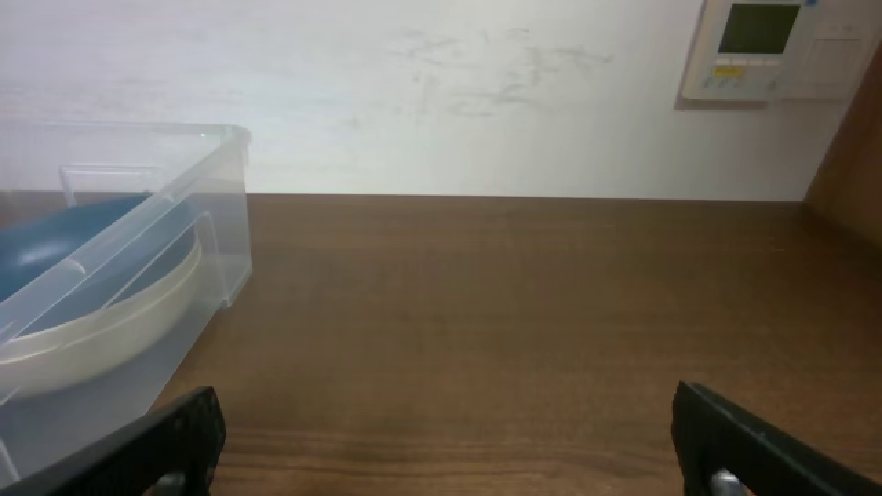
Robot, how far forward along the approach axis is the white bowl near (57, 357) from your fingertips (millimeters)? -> 90 millimeters
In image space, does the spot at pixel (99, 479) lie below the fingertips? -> yes
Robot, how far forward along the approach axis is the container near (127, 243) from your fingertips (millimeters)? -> 141 millimeters
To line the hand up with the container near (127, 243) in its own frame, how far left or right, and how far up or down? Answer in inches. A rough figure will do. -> left by 6 inches, down by 1 inch
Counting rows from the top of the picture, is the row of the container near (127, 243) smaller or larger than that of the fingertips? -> smaller
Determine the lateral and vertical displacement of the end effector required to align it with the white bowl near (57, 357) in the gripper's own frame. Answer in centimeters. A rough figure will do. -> left by 17 centimeters, down by 6 centimeters
